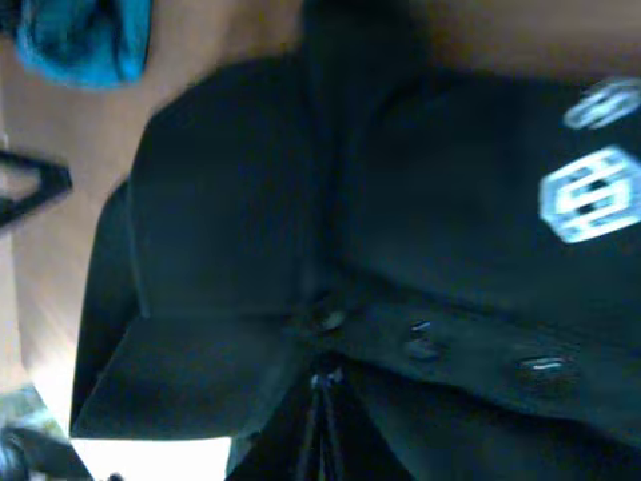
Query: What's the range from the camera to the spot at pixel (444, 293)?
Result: Estimated at 172 millimetres.
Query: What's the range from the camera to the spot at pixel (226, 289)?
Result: Estimated at 183 millimetres.
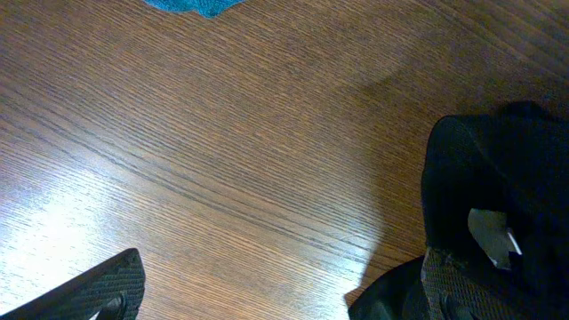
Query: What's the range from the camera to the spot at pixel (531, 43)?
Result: Estimated at 161 millimetres.
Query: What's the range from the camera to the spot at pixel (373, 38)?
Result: Estimated at 162 millimetres.
